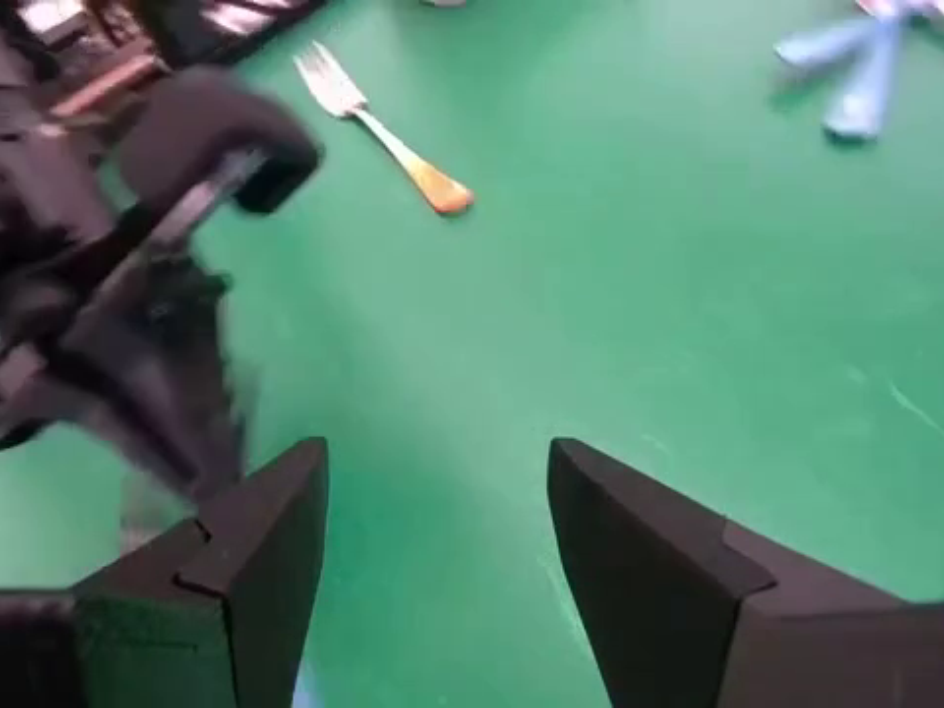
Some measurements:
fingertips to the blue handle seen at (815, 48), forward component along the approach axis only? Don't use digits.
Answer:
twenty-six centimetres
lateral offset of the blue handle seen at (815, 48) from the gripper fingers? Don't use digits.
Answer:
twenty-one centimetres right
In the gripper's own frame, where vertically is the blue handle seen at (815, 48) compared with the gripper's line of pointing? Don't use digits.
Answer:
nine centimetres up
